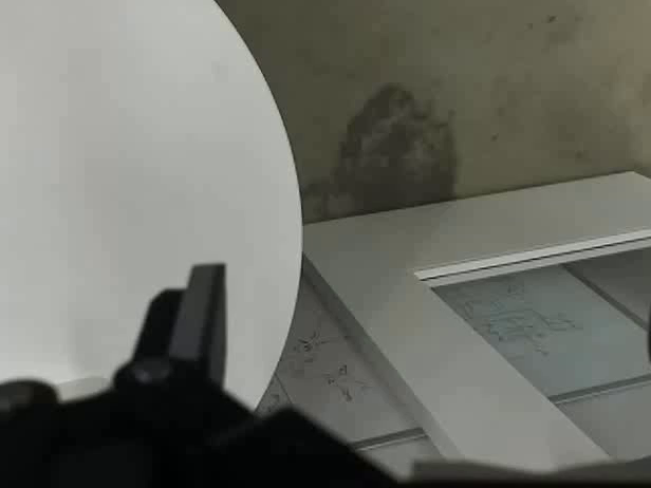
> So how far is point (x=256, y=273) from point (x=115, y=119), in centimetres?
24.4 cm.
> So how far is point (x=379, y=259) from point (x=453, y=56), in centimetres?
45.6 cm.
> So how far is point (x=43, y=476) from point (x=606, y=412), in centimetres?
112.7 cm.
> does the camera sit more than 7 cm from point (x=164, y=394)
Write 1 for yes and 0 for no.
1
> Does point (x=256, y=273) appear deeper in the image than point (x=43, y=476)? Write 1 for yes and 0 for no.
1
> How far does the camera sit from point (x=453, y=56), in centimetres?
154.7 cm.
